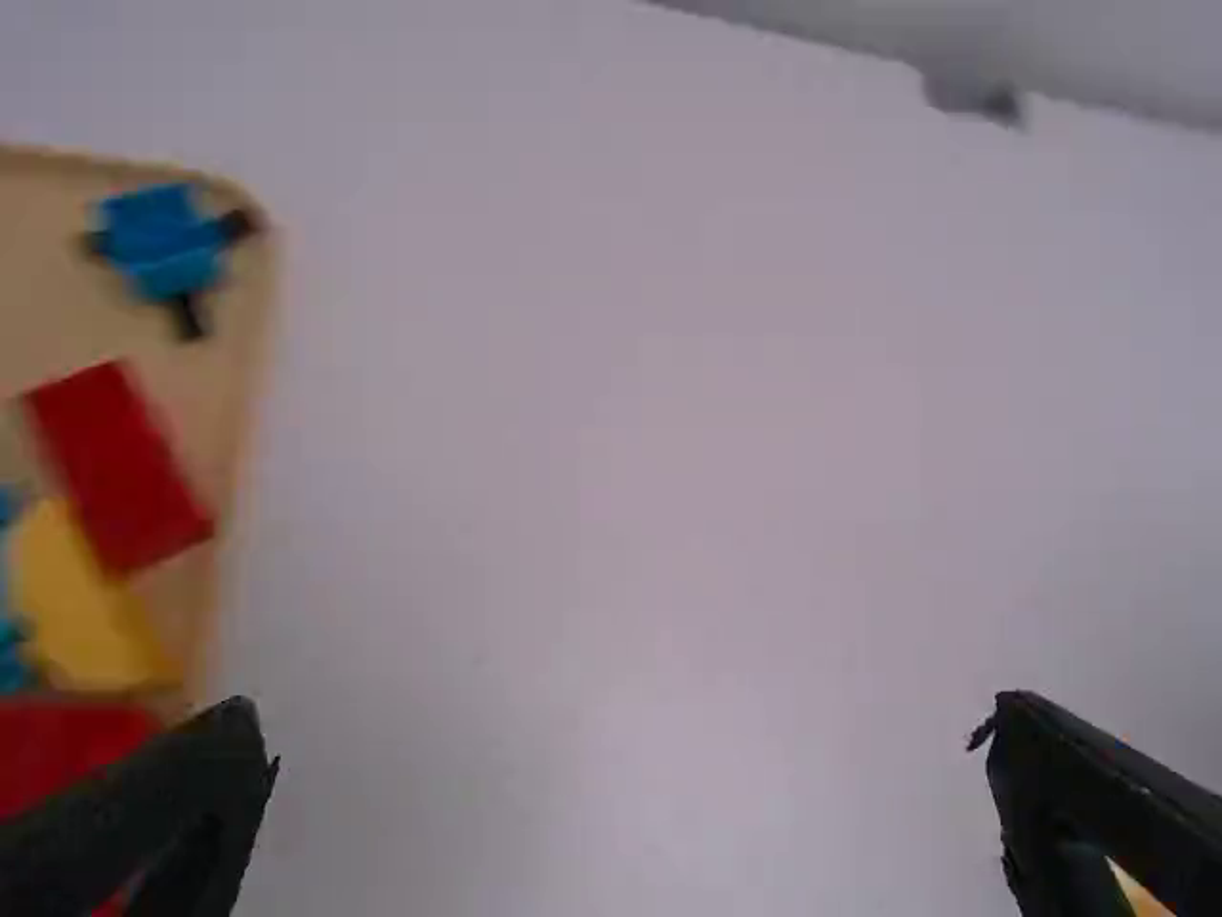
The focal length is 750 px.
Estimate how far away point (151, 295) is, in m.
0.268
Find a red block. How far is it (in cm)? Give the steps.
Position in the image: (121, 465)
Endpoints: (67, 377), (166, 558)
Apparent size = √((166 − 67)² + (558 − 377)²) = 206 px
True size ≈ 6.7 cm
Distance from the camera = focal length × true size ÷ apparent size = 750 × 6.7 ÷ 206 = 24.4 cm
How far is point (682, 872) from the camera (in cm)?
26.1
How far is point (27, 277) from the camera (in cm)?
27.1
